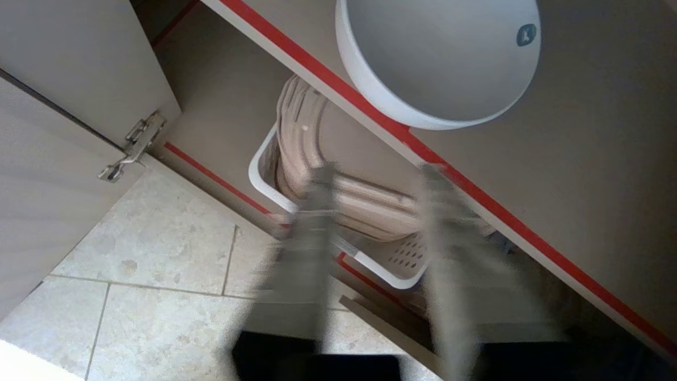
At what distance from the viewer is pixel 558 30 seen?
28.5cm

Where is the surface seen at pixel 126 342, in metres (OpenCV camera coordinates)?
(-0.357, 0.256, 0.614)

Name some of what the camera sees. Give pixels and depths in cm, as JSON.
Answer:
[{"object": "glossy white round deep bowl", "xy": [436, 50], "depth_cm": 22.7}]

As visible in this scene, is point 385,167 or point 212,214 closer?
point 385,167

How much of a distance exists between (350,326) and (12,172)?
581 millimetres

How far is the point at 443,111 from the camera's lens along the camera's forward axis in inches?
7.64

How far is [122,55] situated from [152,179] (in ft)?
1.141

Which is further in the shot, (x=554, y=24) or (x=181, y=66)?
(x=181, y=66)

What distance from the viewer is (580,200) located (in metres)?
0.277

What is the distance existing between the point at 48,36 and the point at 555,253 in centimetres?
38.6

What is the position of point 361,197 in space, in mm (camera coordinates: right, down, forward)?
(21, 6, 335)

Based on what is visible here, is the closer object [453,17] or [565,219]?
[453,17]

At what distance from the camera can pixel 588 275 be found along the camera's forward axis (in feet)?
0.907

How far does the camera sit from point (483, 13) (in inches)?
8.56

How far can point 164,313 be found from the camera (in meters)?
0.634

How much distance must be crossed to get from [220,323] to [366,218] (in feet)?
1.263

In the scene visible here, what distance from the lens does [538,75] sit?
0.277 m

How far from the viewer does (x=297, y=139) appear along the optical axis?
32.5 centimetres
